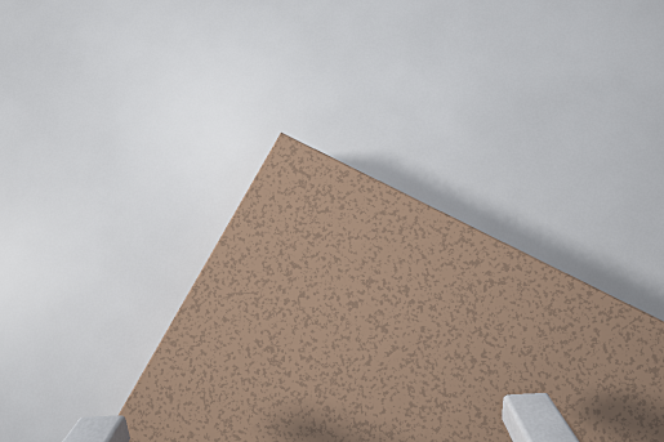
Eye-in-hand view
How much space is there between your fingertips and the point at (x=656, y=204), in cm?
15.6 cm

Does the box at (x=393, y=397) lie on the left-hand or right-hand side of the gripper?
right

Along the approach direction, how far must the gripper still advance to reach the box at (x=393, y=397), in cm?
2.0 cm

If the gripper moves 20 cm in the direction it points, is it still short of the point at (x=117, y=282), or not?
nope

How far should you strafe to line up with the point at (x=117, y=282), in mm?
left 90 mm

